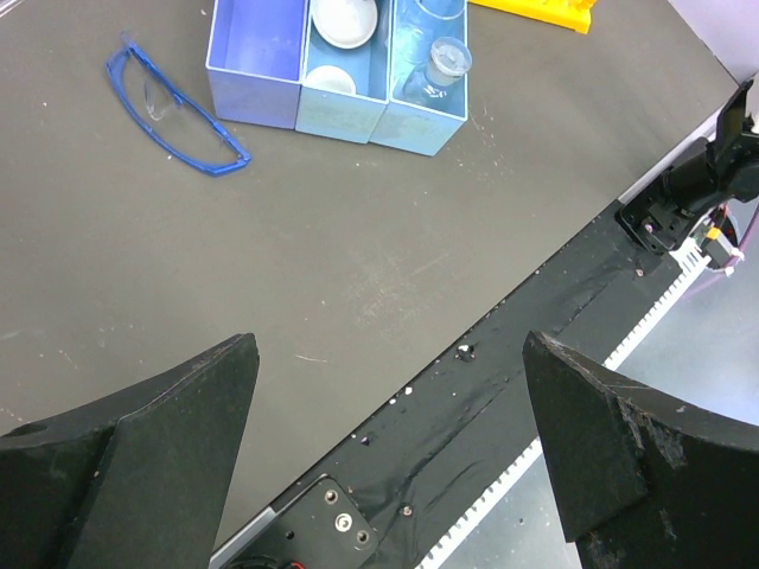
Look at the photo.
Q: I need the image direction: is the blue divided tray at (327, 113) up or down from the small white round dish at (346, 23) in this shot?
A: Down
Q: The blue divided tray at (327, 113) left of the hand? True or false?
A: True
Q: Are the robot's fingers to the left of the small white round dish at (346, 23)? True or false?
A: False
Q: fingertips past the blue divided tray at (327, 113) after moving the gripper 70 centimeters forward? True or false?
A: True
